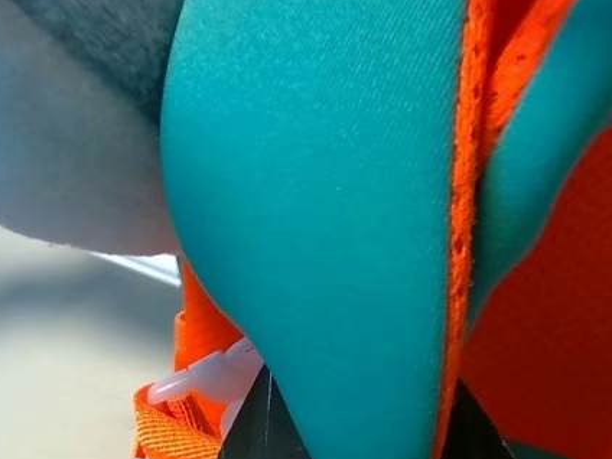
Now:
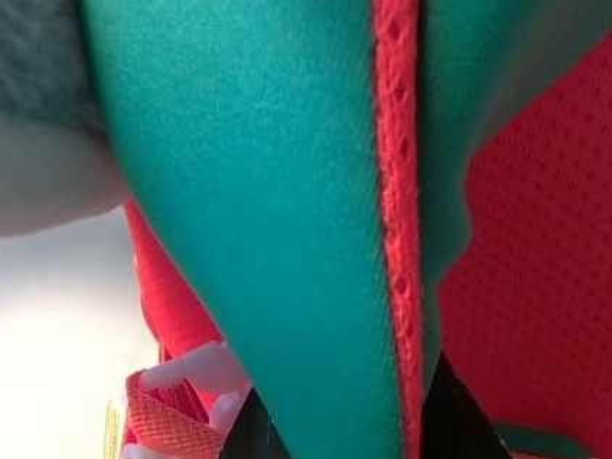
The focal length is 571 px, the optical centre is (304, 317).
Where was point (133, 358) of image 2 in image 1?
hidden
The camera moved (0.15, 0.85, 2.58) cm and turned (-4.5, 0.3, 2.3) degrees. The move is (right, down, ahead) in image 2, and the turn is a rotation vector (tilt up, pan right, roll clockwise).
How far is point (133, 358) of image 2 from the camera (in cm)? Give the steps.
Same point in image 1: hidden, so can't triangulate
Depth by eye ≈ 30.0 cm
